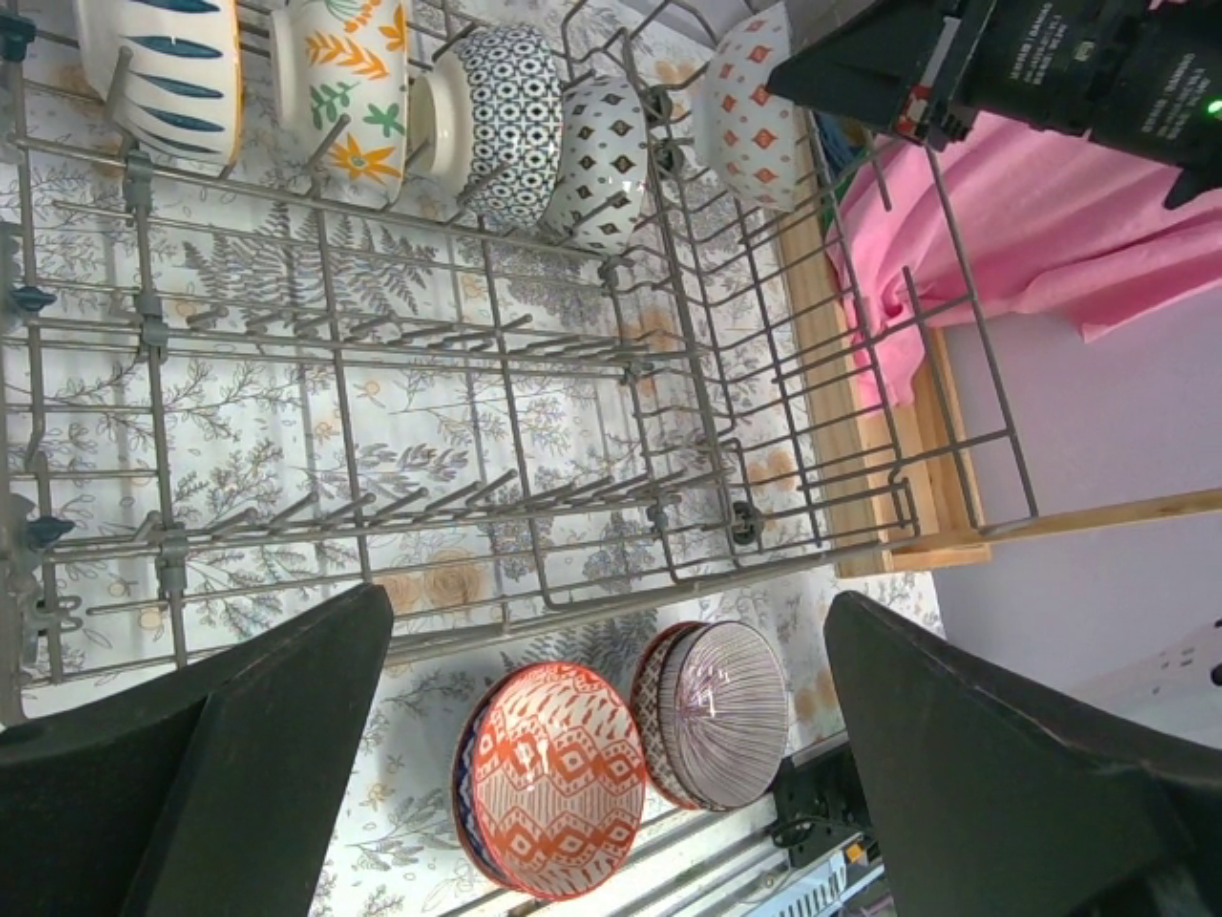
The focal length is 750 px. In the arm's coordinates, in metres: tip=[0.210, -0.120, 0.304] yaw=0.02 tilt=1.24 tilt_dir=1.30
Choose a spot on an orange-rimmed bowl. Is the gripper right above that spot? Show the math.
Orange-rimmed bowl: at (558, 788)
Where the gripper would land: (214, 620)
Offset right in the image ≈ 0.187 m
Offset up in the image ≈ -0.091 m
Image right, in the arm's axes = (cos(yaw), sin(yaw)) = (cos(0.02), sin(0.02)) = (1.000, 0.020)
Image up, in the arm's axes = (-sin(yaw), cos(yaw)) = (-0.020, 1.000)
Move = offset right × image right + offset up × image up = 0.187 × (1.000, 0.020) + (-0.091) × (-0.020, 1.000) = (0.189, -0.087) m
Target = tip + move = (0.210, -0.120) + (0.189, -0.087) = (0.399, -0.207) m
Length of the move = √(0.189² + (-0.087)²) = 0.208 m
Lined up (within 0.02 m)? 0.208 ≥ 0.02, so no
